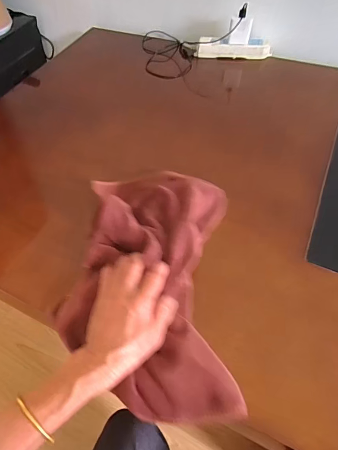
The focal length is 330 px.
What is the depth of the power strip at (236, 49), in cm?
80.9
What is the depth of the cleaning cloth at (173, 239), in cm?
43.2
